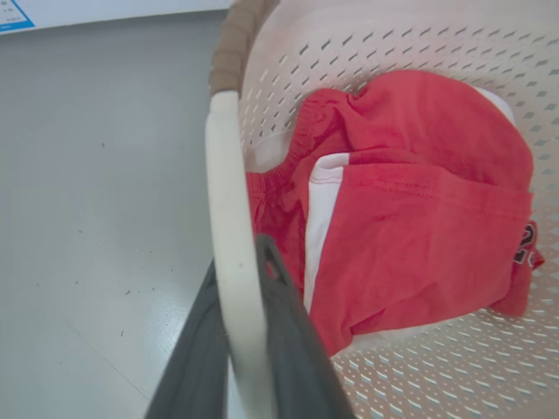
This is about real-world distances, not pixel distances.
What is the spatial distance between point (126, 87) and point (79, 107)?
41 mm

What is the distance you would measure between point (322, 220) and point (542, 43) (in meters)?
0.19

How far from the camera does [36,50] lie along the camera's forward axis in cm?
20.3

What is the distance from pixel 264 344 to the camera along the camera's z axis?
0.07 metres

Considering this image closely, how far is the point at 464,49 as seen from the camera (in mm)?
194

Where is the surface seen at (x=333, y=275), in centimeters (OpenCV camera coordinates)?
(3.2, 3.9, 17.3)

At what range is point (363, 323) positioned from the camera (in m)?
0.19

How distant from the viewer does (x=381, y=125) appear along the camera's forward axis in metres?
0.19

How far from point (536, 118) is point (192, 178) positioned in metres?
0.28

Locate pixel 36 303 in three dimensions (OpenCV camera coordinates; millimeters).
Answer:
(-191, 75, 205)

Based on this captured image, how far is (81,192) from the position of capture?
213 millimetres

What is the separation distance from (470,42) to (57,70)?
0.30 m

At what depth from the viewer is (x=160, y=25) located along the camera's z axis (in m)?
0.22

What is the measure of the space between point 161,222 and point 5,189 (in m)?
0.13

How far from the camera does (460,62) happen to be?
20.4cm

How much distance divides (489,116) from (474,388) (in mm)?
182

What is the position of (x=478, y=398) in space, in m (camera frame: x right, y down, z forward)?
(0.120, 0.114, 0.180)

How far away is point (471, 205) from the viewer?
18.5cm
